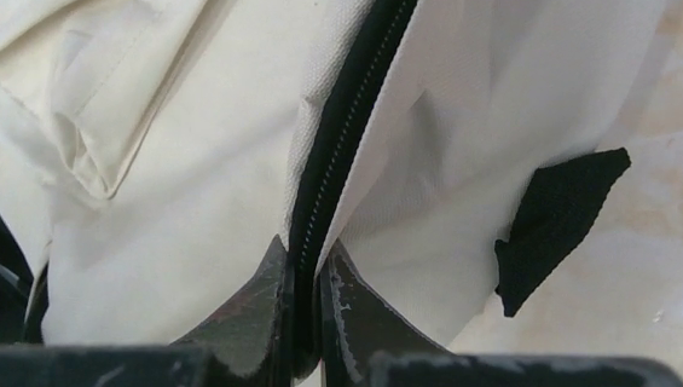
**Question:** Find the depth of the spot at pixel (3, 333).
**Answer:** Around 43.9 cm.

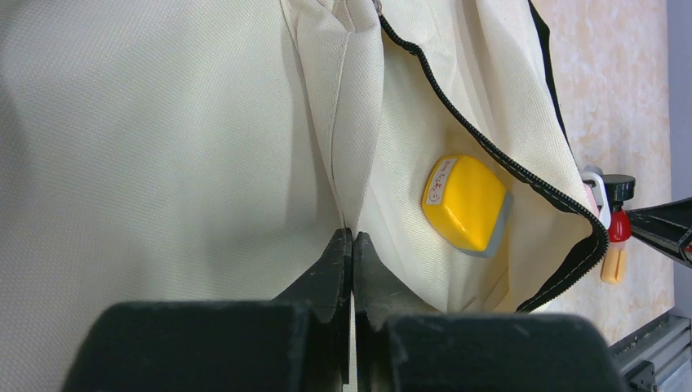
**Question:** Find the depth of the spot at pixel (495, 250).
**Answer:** Around 19.7 cm.

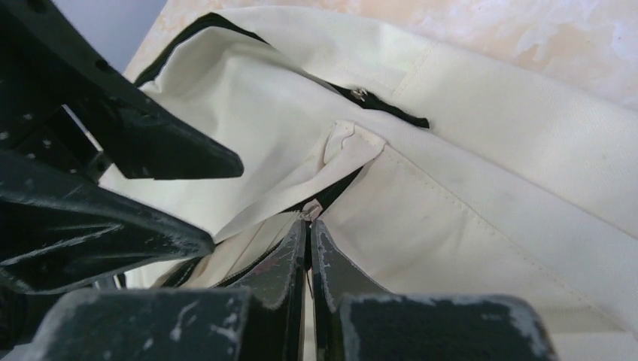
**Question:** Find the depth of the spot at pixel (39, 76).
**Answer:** Around 14.4 cm.

